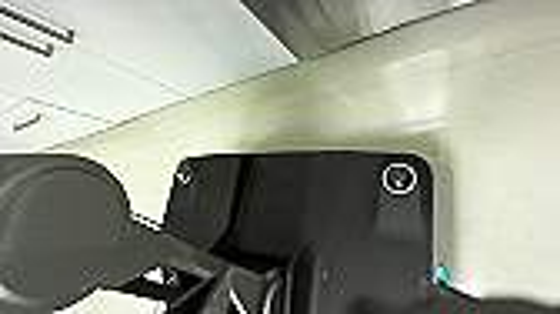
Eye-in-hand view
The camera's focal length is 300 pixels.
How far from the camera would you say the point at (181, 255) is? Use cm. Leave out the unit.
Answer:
37.9
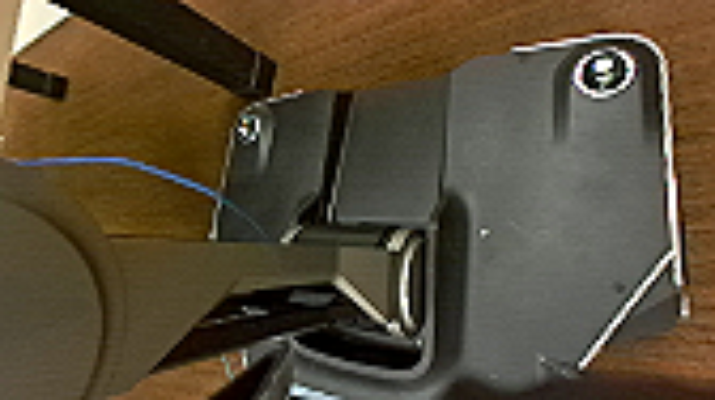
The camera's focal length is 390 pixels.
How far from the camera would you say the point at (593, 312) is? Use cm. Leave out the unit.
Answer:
37.6
